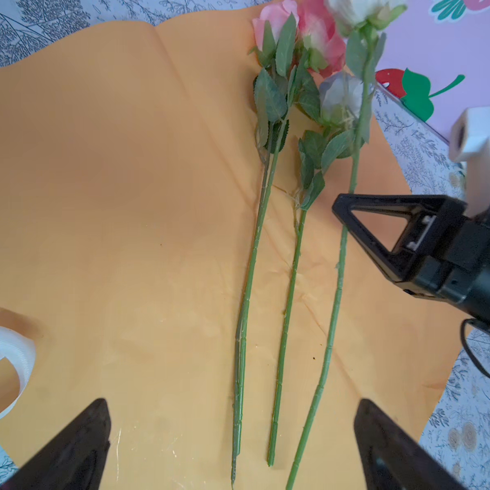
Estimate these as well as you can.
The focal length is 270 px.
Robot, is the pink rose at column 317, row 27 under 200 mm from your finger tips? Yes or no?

No

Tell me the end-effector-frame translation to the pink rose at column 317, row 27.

Right: 94 mm / up: 161 mm / forward: 302 mm

